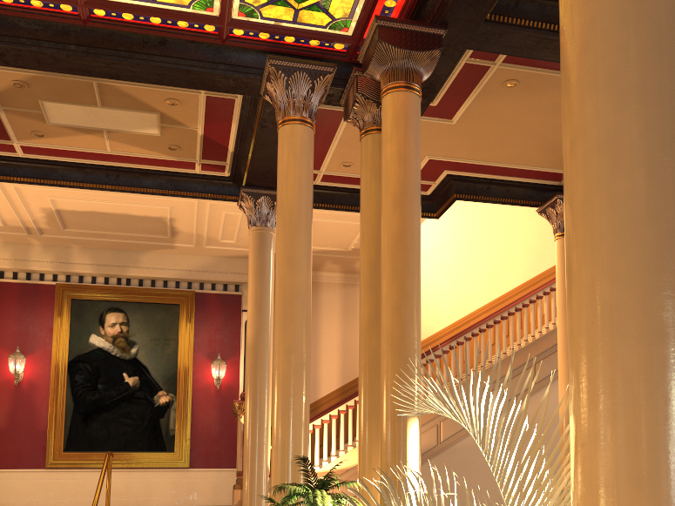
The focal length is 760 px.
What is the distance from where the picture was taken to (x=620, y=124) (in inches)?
63.5

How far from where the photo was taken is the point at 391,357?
6.34 m

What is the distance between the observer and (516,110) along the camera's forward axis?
30.1ft

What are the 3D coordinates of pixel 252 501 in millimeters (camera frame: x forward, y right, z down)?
(9536, -1083, 3201)

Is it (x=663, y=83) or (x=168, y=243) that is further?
(x=168, y=243)

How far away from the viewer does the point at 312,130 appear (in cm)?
774

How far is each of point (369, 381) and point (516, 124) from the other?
4.08 m

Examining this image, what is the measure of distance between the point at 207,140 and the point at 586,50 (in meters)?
8.66

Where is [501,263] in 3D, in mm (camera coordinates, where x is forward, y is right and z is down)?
(16984, 3658, 230)

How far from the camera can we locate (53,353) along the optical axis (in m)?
14.3

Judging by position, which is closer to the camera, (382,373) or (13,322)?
(382,373)

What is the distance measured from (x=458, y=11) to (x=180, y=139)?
4366mm

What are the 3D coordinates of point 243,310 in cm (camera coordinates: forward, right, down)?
(1516, -184, 115)

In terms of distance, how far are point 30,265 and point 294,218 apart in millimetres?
8735

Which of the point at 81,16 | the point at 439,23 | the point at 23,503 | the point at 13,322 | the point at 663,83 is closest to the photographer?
the point at 663,83

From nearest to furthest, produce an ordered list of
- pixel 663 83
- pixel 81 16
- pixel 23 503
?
pixel 663 83
pixel 81 16
pixel 23 503

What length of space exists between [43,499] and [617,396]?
14005 millimetres

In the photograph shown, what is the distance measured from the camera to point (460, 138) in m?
9.89

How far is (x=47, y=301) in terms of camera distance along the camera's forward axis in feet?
47.9

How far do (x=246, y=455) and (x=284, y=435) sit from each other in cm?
326

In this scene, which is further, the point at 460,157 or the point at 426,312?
the point at 426,312

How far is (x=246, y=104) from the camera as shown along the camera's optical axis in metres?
9.07

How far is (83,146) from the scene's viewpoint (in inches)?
405
